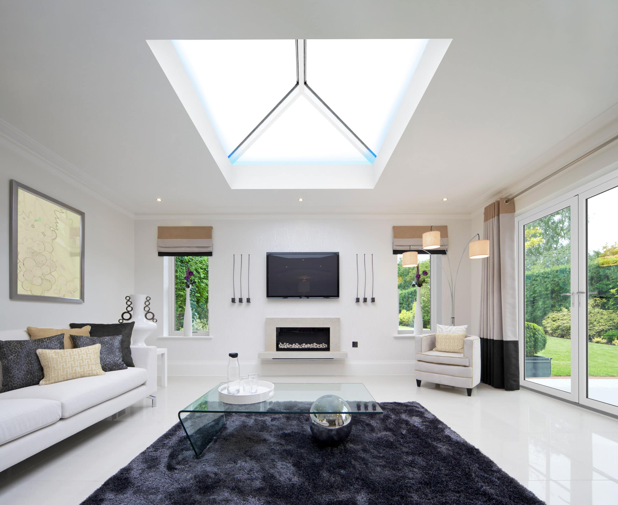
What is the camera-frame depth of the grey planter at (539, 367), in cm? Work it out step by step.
Edges: (525, 366), (551, 366)
True span parallel to the image plane: about 29.6 cm
Apparent span = 551 - 525 = 26 px
Focal length: about 390 px
Depth = focal length * true span / apparent span = 390 * 29.6 / 26 = 444.0 cm
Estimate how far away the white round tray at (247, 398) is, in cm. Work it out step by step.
Edges: (218, 396), (274, 390)
True span parallel to the image plane: about 39.7 cm
Apparent span = sqrt((274 - 218)^2 + (396 - 390)^2) = 56 px
Depth = focal length * true span / apparent span = 390 * 39.7 / 56 = 276.5 cm
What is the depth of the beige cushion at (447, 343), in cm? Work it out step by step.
Edges: (435, 342), (464, 342)
True span parallel to the image plane: about 35.1 cm
Apparent span = 464 - 435 = 29 px
Depth = focal length * true span / apparent span = 390 * 35.1 / 29 = 472.0 cm
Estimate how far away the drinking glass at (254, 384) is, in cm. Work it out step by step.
Edges: (253, 373), (254, 393)
True span parallel to the image plane: about 15.5 cm
Apparent span = sqrt((254 - 253)^2 + (393 - 373)^2) = 20 px
Depth = focal length * true span / apparent span = 390 * 15.5 / 20 = 302.2 cm
